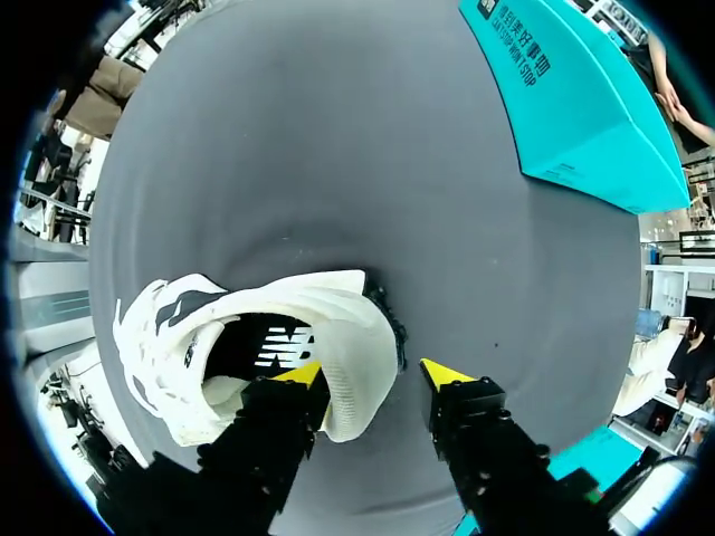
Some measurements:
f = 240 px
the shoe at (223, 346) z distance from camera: 14 cm
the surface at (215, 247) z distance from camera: 18 cm
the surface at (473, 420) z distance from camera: 7 cm
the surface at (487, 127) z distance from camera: 18 cm
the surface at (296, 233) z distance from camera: 18 cm
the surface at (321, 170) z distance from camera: 18 cm
